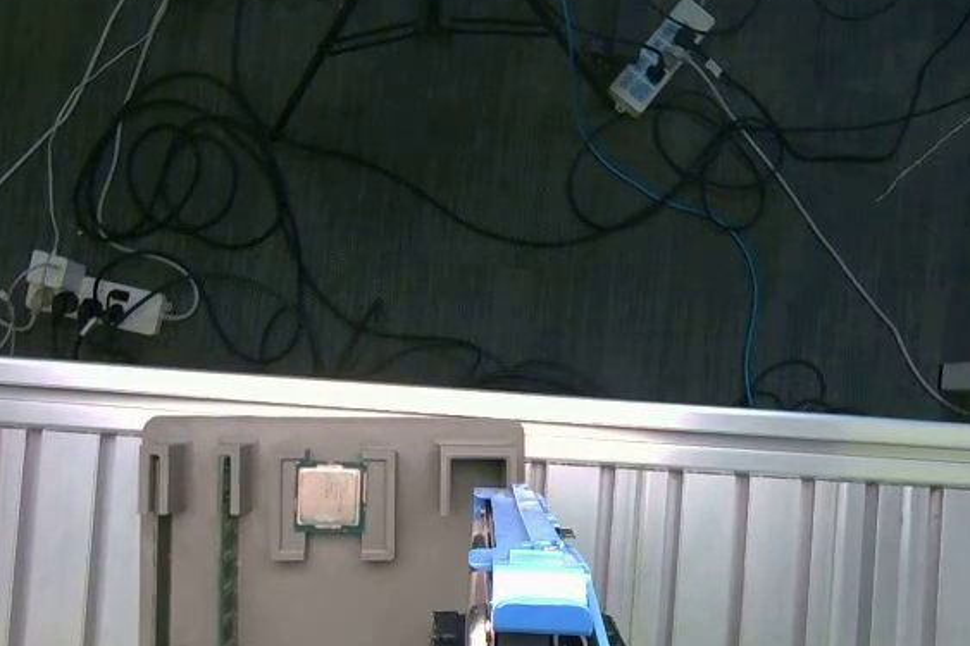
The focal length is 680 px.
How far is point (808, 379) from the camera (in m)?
1.247
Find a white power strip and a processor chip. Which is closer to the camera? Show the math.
White power strip: pixel (633, 88), depth ≈ 122.7 cm
Processor chip: pixel (328, 490), depth ≈ 35.4 cm
Comparison: 35.4 < 122.7
Closer: processor chip
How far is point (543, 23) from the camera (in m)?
1.233
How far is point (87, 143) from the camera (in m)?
1.195
